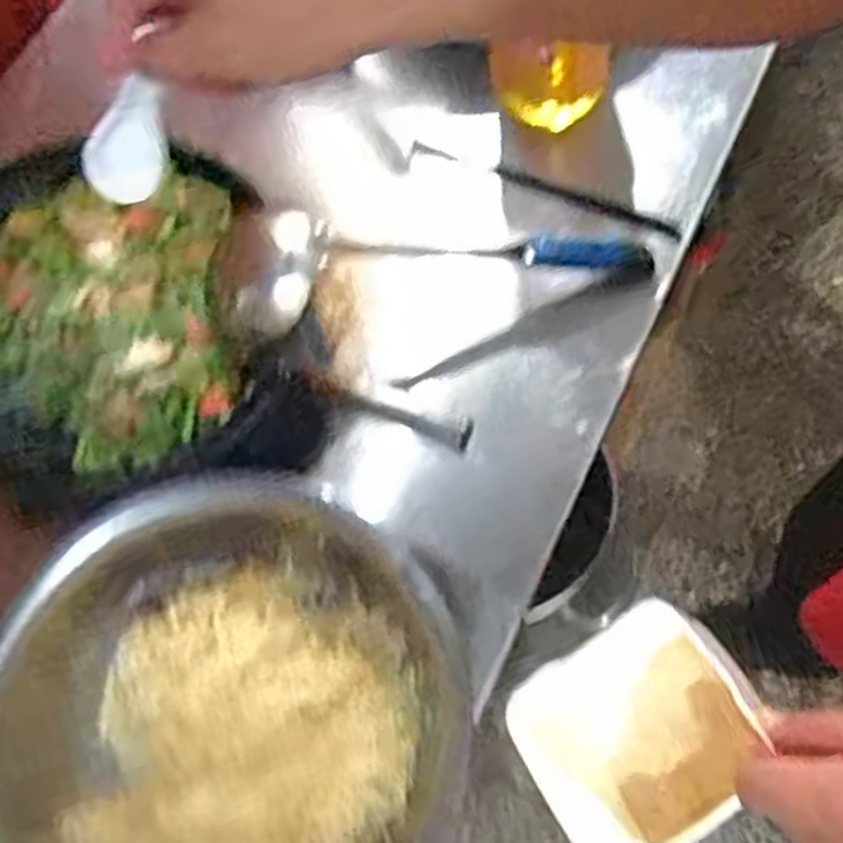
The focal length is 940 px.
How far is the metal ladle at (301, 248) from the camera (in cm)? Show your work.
Edges: (231, 325), (648, 248)
Physical size: about 35.7 cm
Size in the image = sqrt((648 - 231)^2 + (325 - 248)^2) = 424 px
Depth = focal length * physical size / size in the image = 940 * 35.7 / 424 = 79.1 cm
